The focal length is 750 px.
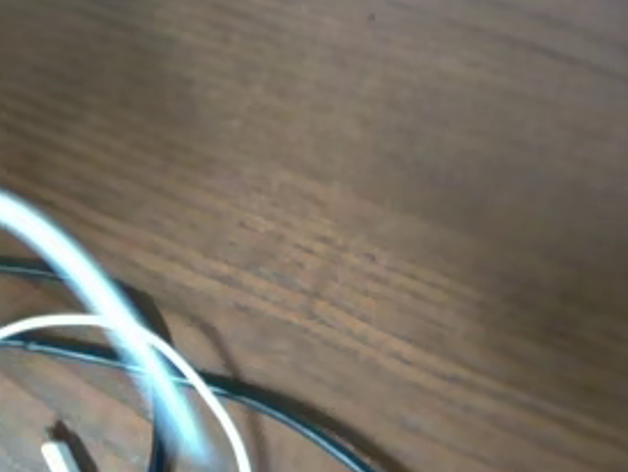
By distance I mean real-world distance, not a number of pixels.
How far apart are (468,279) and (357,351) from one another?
0.135 feet

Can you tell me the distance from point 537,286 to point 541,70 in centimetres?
7.4

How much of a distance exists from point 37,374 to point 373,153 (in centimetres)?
13.6

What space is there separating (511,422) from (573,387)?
0.069 ft

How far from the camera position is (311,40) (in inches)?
10.90

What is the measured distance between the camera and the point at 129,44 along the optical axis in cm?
27.7

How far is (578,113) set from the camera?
0.268 m

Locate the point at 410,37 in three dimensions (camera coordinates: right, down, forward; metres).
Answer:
(0.031, -0.068, 0.277)

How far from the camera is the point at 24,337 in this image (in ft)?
0.797

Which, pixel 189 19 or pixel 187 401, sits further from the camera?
pixel 189 19

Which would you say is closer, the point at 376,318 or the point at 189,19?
the point at 376,318

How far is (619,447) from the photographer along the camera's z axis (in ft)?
0.774

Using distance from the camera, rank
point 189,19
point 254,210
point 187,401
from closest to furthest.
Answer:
point 187,401
point 254,210
point 189,19

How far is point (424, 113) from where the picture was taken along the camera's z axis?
26.8cm

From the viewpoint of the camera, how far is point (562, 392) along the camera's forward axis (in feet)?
0.789

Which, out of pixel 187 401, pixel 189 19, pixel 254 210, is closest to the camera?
pixel 187 401

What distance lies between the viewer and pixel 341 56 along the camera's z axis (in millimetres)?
275

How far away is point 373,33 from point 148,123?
8.5 cm

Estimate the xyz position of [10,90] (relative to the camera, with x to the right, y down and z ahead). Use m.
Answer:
(-0.115, -0.056, 0.272)

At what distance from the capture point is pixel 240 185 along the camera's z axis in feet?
0.855

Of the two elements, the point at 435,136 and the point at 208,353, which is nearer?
the point at 208,353

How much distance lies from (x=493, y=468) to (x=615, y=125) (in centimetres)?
11.6

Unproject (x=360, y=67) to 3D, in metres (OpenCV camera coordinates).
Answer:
(0.014, -0.058, 0.274)
